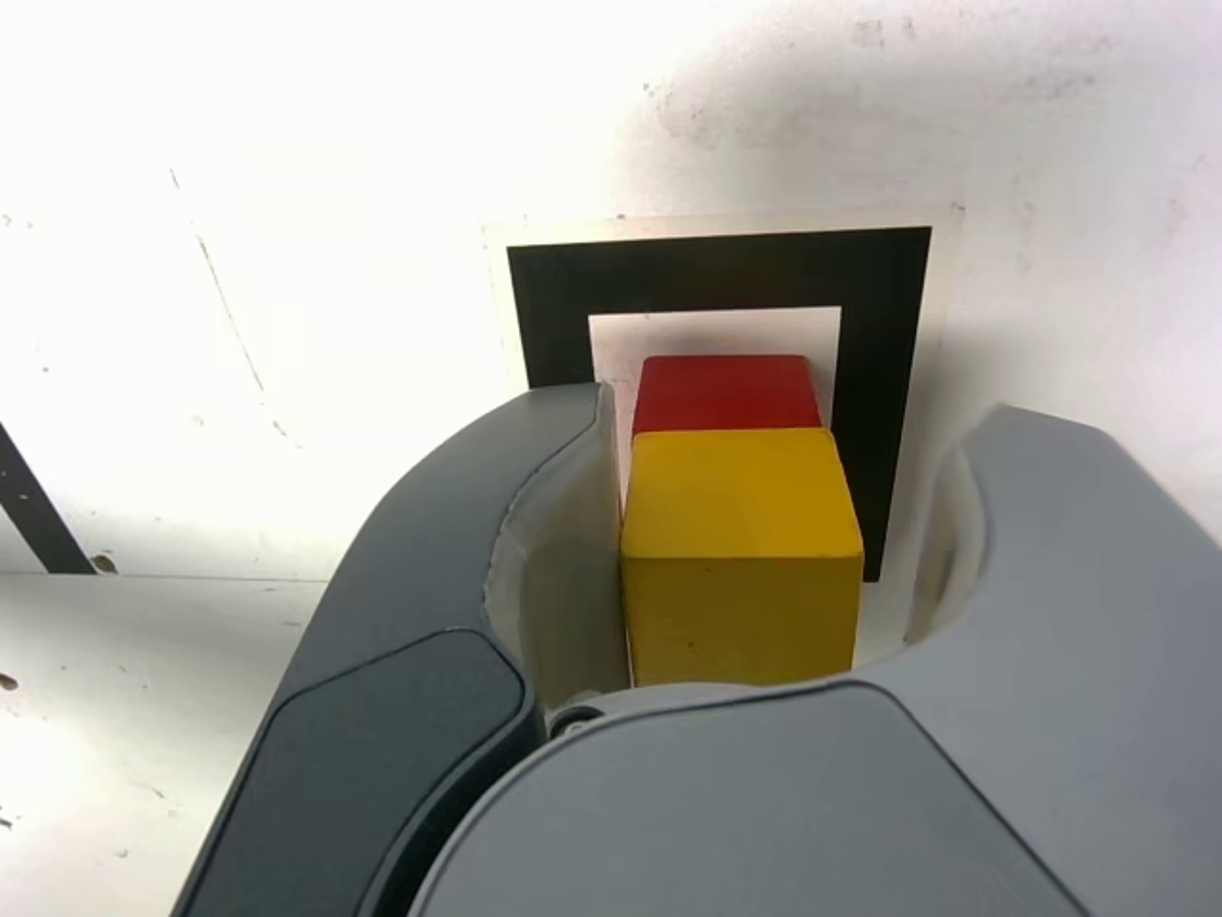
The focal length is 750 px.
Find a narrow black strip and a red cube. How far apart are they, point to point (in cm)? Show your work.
Narrow black strip: at (35, 518), depth ≈ 25.2 cm
Red cube: at (726, 392), depth ≈ 16.9 cm
Offset across the image ≈ 22.5 cm
Depth offset = 25.2 − 16.9 = 8.3 cm
Total distance = √(offset across the image² + depth offset²) = √(22.5² + 8.3²) = 24.0 cm
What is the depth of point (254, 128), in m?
0.171
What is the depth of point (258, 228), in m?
0.184
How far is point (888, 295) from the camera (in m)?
0.175
